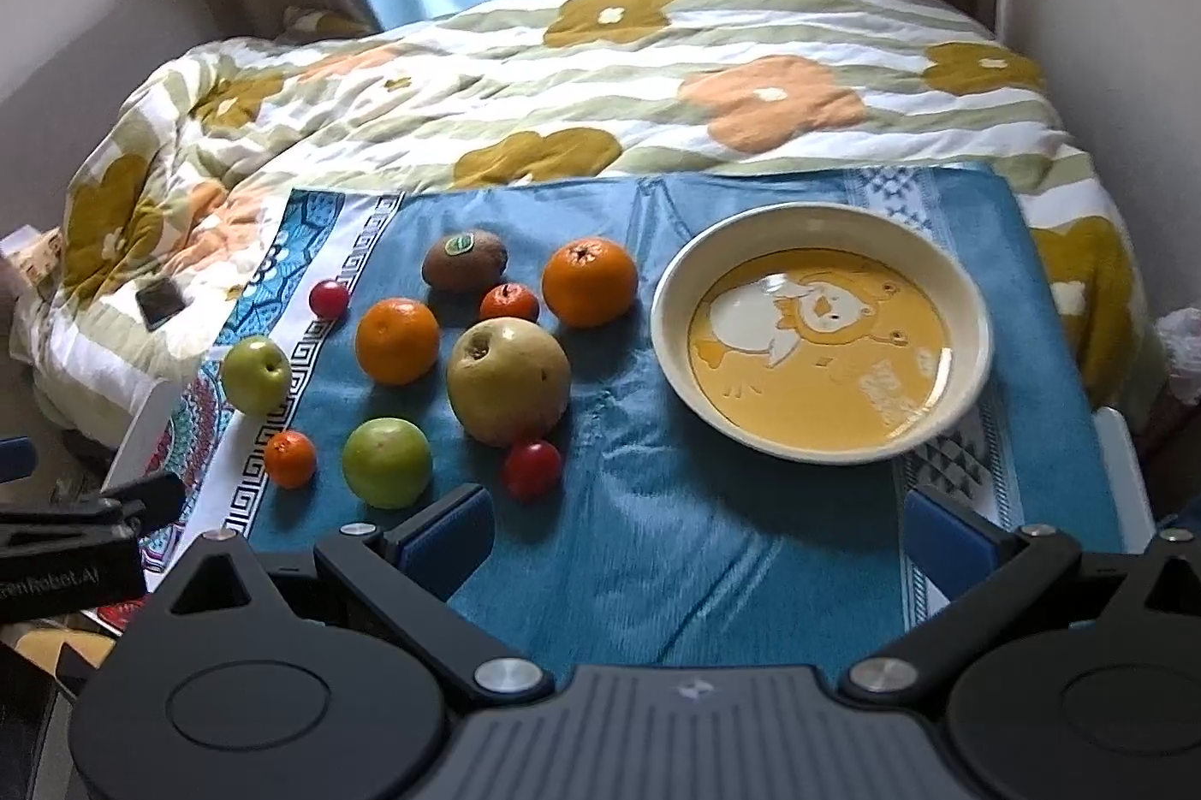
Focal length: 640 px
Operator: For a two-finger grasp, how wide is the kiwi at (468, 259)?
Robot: Around 4.4 centimetres.
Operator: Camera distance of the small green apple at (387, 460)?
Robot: Around 31.9 centimetres.
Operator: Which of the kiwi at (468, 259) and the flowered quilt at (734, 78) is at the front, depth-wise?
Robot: The kiwi.
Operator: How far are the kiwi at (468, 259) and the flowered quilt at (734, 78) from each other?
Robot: Around 72.1 centimetres.
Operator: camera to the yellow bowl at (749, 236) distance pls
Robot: Around 43.6 centimetres.
